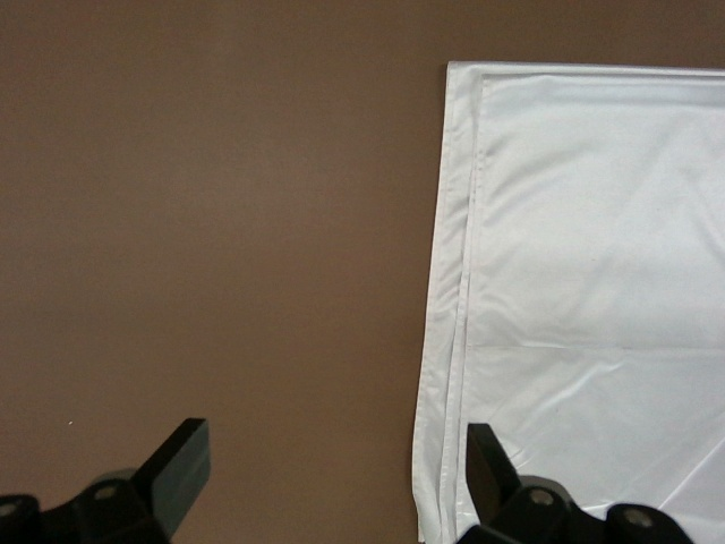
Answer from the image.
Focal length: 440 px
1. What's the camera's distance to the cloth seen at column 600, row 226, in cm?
Maybe 57.4 centimeters.
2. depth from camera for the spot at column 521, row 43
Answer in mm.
The spot at column 521, row 43 sits about 552 millimeters away.
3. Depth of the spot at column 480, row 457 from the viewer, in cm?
Maybe 12.9 centimeters.
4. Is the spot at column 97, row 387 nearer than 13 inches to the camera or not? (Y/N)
N
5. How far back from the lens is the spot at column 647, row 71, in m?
Looks like 0.545 meters.
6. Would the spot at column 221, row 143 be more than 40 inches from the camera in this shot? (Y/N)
N
